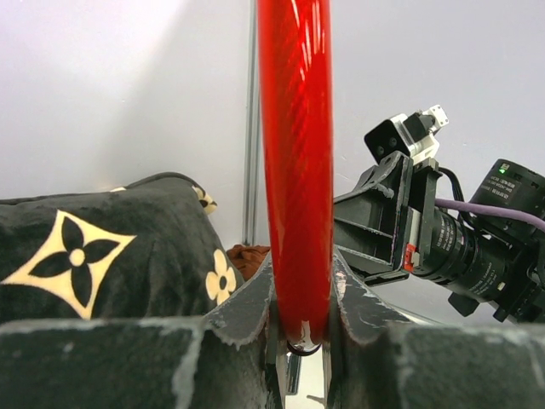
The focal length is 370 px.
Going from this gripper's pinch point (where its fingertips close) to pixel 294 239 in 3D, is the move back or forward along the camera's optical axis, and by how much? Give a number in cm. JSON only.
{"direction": "back", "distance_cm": 8.1}

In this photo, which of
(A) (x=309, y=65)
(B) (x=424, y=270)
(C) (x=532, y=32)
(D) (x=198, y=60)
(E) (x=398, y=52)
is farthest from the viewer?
(D) (x=198, y=60)

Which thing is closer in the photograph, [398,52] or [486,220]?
[486,220]

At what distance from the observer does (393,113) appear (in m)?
0.775

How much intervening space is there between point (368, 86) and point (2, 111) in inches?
25.63

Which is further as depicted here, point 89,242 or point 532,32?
point 532,32

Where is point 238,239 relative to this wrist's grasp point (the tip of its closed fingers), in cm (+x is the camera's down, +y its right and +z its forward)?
(8.0, -10.8, 93.1)

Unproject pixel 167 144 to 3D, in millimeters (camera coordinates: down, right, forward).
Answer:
(-128, -221, 809)

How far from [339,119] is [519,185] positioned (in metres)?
0.601

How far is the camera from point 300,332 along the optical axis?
82 mm

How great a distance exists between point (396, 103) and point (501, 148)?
22.9cm

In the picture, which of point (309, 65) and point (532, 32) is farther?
point (532, 32)

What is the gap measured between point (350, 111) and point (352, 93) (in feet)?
0.130

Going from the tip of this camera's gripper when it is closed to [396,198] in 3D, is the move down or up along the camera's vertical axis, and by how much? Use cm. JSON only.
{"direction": "up", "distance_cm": 2.4}

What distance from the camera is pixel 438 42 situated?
69.3 centimetres

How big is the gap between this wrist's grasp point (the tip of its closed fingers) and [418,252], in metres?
0.132

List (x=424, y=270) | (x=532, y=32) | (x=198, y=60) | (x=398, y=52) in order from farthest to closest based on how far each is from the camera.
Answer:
(x=198, y=60)
(x=398, y=52)
(x=532, y=32)
(x=424, y=270)

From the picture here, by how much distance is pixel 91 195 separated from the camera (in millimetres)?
609

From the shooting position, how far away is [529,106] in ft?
2.057

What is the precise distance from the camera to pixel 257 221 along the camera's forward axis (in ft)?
3.529

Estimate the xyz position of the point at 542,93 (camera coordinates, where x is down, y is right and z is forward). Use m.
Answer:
(-0.201, 0.487, 0.612)

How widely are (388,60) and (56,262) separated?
27.21 inches

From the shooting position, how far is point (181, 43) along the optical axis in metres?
0.778

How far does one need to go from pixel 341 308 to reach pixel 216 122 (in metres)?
0.862

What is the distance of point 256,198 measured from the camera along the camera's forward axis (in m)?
1.052

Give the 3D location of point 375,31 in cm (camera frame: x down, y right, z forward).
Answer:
(-36.5, 21.9, 75.7)

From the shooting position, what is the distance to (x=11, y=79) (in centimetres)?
57.4
